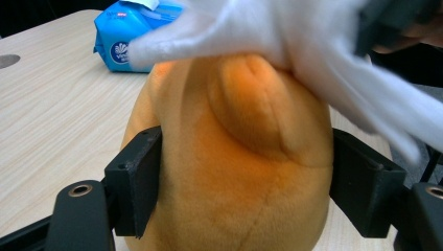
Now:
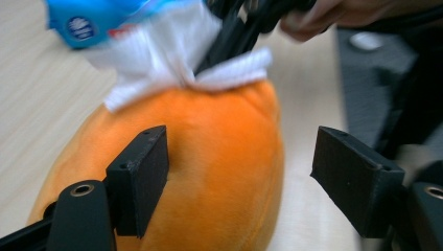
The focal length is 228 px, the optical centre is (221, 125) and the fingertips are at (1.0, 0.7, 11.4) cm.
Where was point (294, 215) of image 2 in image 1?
out of view
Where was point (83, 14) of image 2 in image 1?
[126, 39]
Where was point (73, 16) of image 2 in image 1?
[118, 41]
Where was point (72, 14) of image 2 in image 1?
[117, 39]
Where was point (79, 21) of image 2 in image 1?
[123, 46]
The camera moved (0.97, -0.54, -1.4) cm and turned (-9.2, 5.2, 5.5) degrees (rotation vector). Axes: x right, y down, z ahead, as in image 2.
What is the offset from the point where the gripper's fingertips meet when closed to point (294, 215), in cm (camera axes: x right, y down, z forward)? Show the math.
In image 1: out of view, so can't triangulate
Estimated depth ≈ 17.3 cm
Right of the camera = (x - centre x) · depth / focal length = (294 - 221) · 17.3 / 228 = 5.5 cm
Down from the camera = (y - centre y) · depth / focal length = (215 - 125) · 17.3 / 228 = 6.8 cm
Offset = (right, down, depth) - fingertips = (5.5, 6.8, 17.3) - (1.0, 0.7, 11.4) = (4.5, 6.1, 5.9) cm
Would the fingertips close on that exact spot? no
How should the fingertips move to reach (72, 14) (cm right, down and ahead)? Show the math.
In image 1: (117, 39)
Lens distortion: small, but there's too little parallax to triangulate reliably
Estimated depth ≈ 25.8 cm
Right of the camera ≈ -17.1 cm
Down from the camera ≈ -12.8 cm
Offset = (right, down, depth) - fingertips = (-17.1, -12.8, 25.8) - (1.0, 0.7, 11.4) = (-18.1, -13.5, 14.4) cm
Would the fingertips close on that exact spot? no
